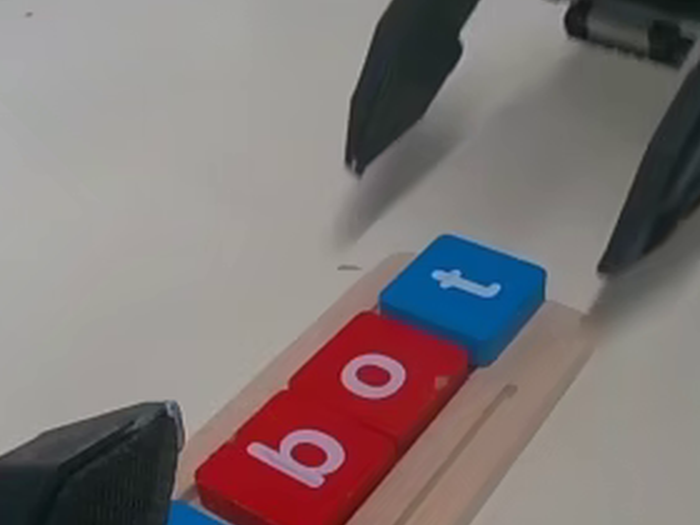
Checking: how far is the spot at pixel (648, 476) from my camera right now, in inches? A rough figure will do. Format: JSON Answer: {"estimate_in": 8}
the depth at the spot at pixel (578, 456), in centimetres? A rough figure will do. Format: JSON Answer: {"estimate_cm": 21}
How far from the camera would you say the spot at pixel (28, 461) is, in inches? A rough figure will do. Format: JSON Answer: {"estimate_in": 3}
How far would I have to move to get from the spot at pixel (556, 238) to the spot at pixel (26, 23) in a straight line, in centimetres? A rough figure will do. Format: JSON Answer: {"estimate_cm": 25}
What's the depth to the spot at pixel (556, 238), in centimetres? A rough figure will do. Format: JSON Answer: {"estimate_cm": 28}
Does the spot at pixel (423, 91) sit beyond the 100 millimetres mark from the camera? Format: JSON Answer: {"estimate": true}
